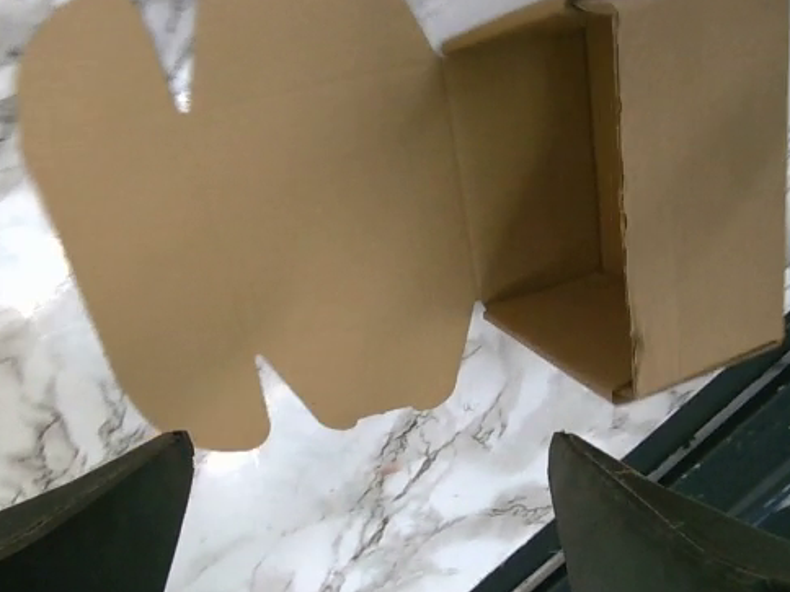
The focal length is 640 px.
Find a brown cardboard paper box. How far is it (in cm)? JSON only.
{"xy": [573, 170], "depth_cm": 27.4}
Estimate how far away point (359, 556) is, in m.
0.33
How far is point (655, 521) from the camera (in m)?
0.09
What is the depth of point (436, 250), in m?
0.28
